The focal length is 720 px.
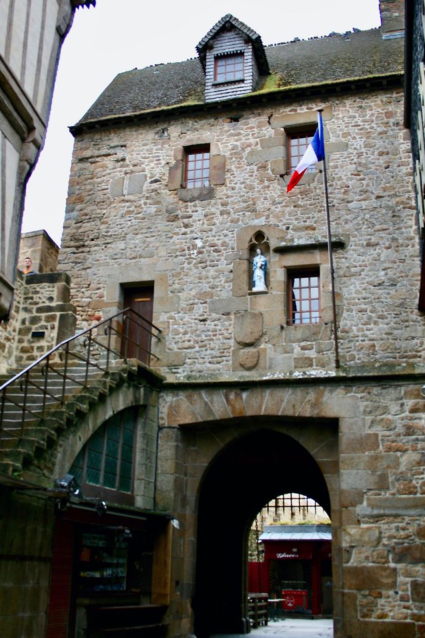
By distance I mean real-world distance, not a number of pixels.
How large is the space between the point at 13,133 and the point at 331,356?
519 cm

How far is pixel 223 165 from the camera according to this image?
38.5ft

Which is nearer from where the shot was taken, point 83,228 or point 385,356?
point 385,356

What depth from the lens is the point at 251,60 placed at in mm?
12463

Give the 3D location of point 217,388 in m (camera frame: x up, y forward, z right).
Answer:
(-0.99, 10.23, 0.07)

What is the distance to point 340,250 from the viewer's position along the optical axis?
34.9 ft

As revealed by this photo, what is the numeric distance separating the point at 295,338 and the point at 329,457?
1.71m

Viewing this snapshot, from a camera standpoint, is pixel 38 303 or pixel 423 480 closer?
pixel 423 480

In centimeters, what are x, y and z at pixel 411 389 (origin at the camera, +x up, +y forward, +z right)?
(-93, 954, 262)

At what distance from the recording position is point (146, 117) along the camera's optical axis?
12.4 meters

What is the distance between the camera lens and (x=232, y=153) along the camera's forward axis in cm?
1179

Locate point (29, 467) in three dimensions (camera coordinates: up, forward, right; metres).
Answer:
(-1.44, 6.95, -1.78)

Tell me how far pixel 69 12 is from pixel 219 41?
4607mm

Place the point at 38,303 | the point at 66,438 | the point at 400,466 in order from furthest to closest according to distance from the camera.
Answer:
the point at 38,303 > the point at 400,466 > the point at 66,438

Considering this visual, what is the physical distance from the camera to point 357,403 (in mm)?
9642

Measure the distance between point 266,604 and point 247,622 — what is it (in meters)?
2.48

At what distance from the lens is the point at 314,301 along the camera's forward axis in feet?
35.0

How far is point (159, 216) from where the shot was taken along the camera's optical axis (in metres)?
11.7

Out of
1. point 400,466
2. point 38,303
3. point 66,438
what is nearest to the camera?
point 66,438

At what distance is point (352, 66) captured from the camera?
487 inches

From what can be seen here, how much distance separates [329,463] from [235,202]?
14.1ft

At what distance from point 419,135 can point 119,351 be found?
5.33 m

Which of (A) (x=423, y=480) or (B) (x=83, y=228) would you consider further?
(B) (x=83, y=228)
